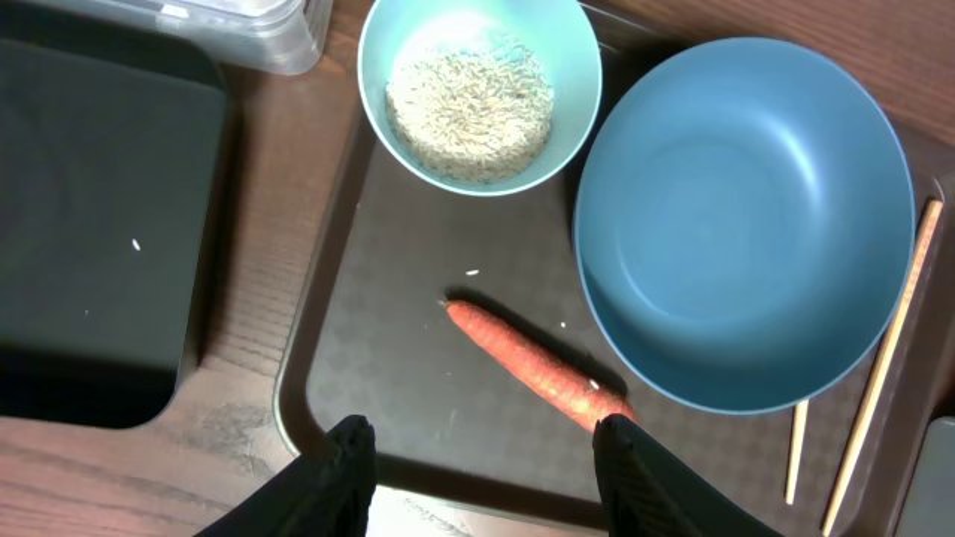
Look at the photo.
Input: From the jaws, how far left or right is the carrot in millimetres?
Output: Right by 43 mm.
Input: From the jaws, how far left or right is the blue dish located at (743, 218) in millimetres?
Output: Right by 166 mm.
Input: From the jaws, how far left or right is the rice in millimetres?
Output: Left by 7 mm.
Input: What distance along the pointing axis separates the jaws from the blue dish located at (743, 218) in millimetres?
Output: 218 mm.
